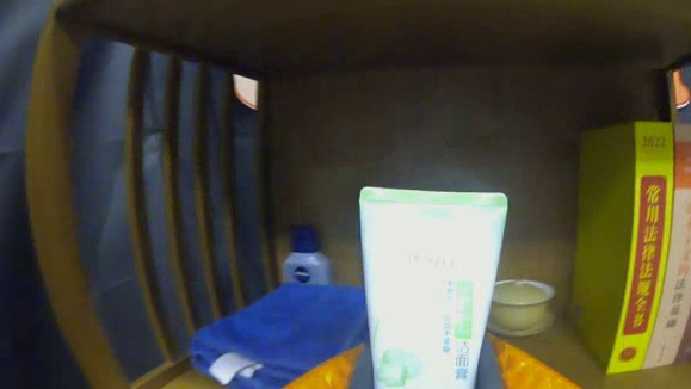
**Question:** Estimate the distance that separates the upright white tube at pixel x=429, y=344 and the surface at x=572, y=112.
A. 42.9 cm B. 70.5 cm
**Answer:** A. 42.9 cm

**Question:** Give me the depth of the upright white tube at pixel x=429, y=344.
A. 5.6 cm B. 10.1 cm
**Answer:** B. 10.1 cm

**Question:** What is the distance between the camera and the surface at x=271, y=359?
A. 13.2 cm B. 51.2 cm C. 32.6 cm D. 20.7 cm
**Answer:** C. 32.6 cm

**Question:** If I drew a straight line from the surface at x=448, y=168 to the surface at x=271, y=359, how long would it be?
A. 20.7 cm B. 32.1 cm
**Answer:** B. 32.1 cm

